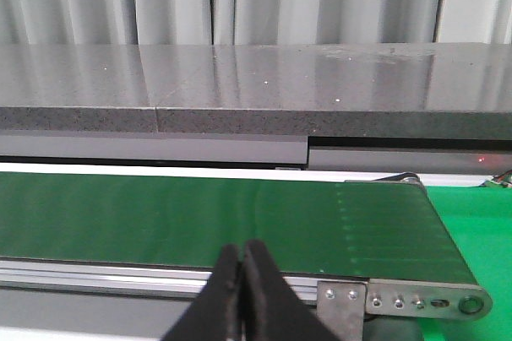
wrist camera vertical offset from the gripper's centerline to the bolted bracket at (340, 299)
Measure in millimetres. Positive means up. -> -127
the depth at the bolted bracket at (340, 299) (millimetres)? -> 299
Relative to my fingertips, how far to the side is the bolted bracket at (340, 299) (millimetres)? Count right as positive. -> 70
